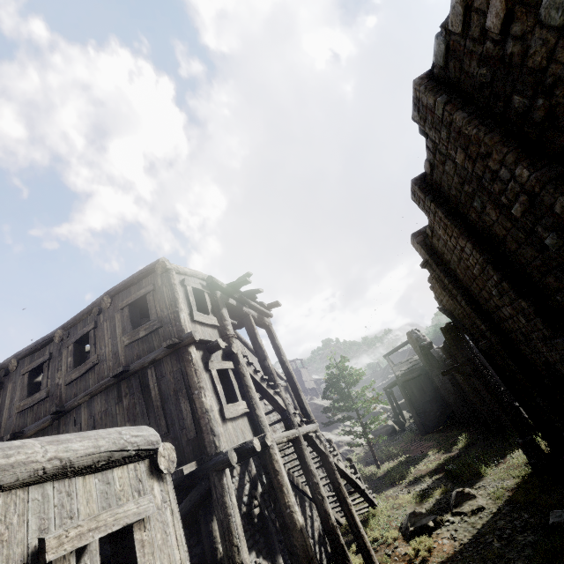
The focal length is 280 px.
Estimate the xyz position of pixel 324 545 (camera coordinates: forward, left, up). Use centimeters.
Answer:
(1165, -177, -1087)

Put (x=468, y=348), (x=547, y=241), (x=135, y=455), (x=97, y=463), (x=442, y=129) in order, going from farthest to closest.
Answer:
(x=468, y=348) > (x=442, y=129) > (x=547, y=241) > (x=135, y=455) > (x=97, y=463)

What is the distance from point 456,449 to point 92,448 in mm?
21826

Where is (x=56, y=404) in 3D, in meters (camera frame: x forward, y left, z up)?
(8.17, 6.52, -3.54)

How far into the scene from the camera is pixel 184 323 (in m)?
7.57

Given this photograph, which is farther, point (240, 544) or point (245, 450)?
point (245, 450)

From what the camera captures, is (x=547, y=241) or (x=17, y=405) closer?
(x=547, y=241)

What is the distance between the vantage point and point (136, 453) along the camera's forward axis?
3910 mm

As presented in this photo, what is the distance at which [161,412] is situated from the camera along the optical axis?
21.9ft

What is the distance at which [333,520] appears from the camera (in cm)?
851

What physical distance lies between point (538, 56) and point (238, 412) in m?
9.37

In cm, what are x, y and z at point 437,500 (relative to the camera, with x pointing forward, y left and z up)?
(1270, -700, -982)

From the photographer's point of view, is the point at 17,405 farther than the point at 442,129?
Yes

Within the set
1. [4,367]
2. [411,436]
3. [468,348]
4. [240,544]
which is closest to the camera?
[240,544]

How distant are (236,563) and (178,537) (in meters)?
1.95

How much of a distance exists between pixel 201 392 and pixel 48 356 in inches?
242

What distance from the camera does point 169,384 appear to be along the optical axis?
6.93m

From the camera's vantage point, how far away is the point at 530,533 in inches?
328

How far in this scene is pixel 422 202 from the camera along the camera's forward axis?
11.3 m

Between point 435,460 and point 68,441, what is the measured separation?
21154mm

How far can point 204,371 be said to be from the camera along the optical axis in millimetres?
7270

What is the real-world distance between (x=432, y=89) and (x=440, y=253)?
8.82 metres

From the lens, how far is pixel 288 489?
23.7 feet
